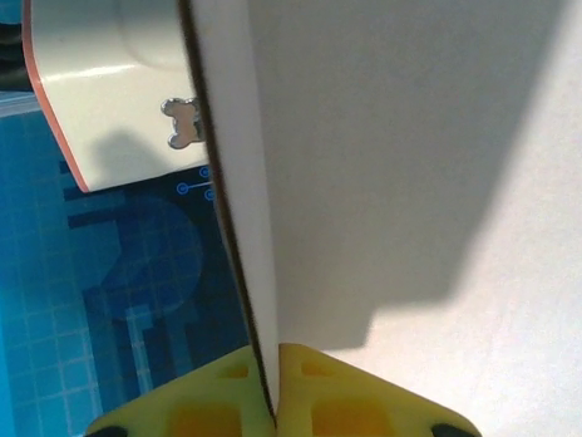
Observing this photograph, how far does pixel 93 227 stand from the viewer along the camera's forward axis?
70.1cm

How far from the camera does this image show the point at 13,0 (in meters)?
0.56

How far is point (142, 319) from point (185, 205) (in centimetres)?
17.5

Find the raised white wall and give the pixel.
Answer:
[432, 136]

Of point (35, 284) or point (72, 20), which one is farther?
point (35, 284)

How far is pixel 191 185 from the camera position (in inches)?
29.20

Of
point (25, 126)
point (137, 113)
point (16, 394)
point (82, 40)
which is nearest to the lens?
point (82, 40)

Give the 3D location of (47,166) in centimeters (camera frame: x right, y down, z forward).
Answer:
(-36.2, -7.7, 70.7)

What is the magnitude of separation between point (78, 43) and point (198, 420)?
0.24 meters

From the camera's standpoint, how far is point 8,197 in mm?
688

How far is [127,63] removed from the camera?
26.5cm

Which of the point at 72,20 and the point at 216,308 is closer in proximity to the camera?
the point at 72,20

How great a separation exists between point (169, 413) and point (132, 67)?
23.7 centimetres

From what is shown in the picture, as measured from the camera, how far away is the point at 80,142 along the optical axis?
0.960ft

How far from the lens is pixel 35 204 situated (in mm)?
693

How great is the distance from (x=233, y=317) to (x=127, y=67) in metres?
0.50

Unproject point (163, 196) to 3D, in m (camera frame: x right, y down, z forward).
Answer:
(-0.192, -0.033, 0.730)

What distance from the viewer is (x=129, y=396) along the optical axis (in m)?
0.67
